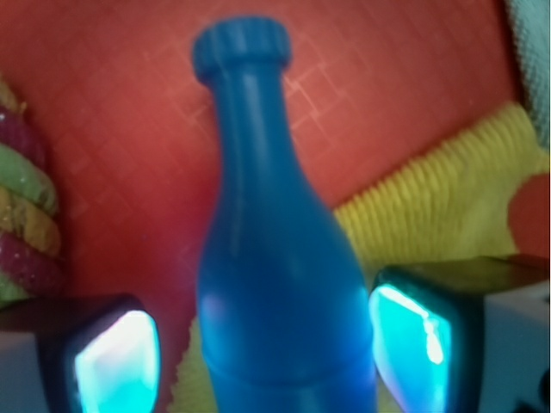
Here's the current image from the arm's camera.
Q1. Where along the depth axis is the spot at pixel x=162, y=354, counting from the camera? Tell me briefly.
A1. Close to 76 mm.

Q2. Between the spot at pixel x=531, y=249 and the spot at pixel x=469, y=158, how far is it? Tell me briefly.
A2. It comes to 39 mm.

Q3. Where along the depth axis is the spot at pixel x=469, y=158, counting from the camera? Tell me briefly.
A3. Maybe 68 mm.

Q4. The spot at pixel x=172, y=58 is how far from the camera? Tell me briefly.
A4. That's 65 mm.

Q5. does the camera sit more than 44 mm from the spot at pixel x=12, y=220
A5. yes

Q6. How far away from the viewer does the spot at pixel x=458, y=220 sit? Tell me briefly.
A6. Around 72 mm.

